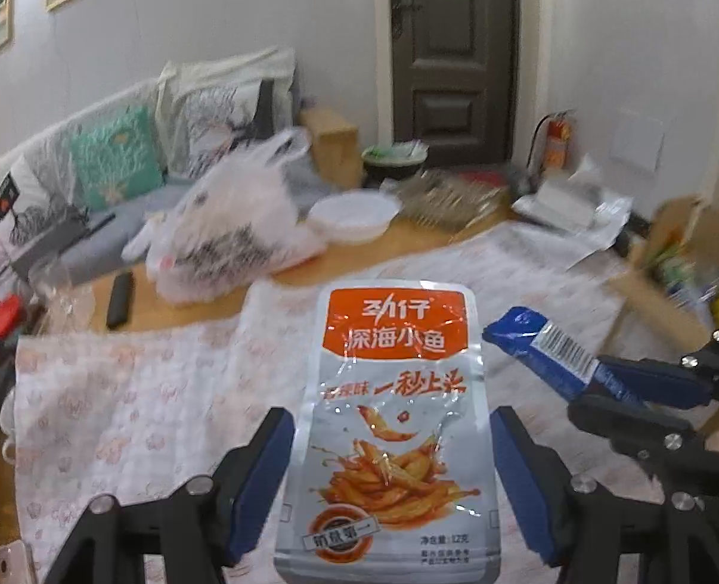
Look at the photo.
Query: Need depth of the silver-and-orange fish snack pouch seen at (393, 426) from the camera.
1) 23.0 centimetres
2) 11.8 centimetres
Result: 2
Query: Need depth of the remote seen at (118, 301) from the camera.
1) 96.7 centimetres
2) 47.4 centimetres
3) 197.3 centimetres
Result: 2
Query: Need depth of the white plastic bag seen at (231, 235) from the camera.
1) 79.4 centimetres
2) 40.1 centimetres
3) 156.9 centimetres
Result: 2
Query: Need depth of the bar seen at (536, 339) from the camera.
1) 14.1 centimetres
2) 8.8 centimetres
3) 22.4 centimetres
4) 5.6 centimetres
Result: 1
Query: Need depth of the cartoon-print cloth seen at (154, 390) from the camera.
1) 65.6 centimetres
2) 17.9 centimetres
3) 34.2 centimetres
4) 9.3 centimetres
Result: 3
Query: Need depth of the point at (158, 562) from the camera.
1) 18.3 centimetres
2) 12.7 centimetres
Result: 1
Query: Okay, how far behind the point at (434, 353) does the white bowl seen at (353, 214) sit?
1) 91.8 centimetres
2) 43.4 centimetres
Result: 2
